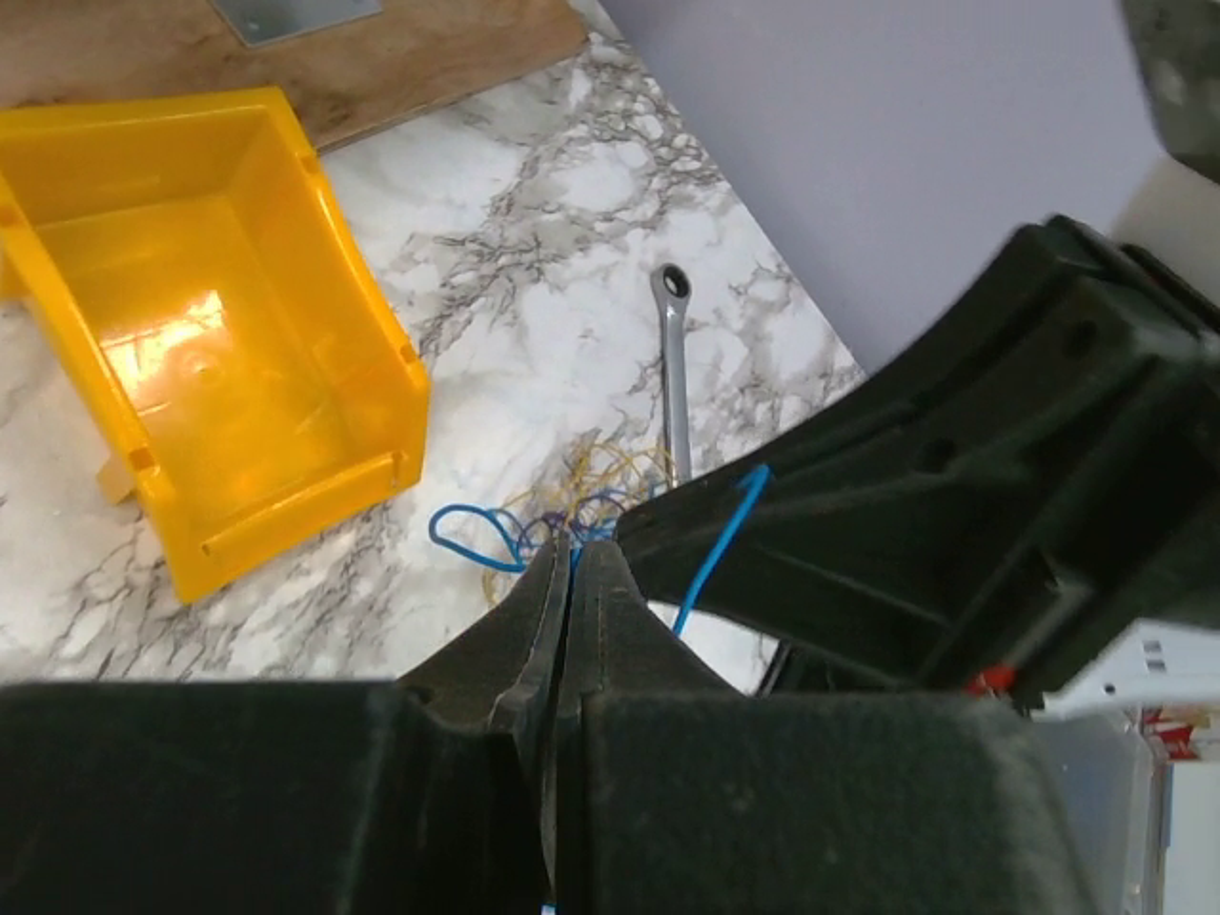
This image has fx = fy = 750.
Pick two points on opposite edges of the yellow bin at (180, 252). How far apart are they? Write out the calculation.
Actual size ≈ 18.0 cm
Edge pixels: (94, 105), (319, 529)
Size in pixels = √((319 − 94)² + (529 − 105)²) = 480 px
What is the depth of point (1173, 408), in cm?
13.0
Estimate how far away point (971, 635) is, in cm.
16.7
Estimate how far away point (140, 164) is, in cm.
30.1
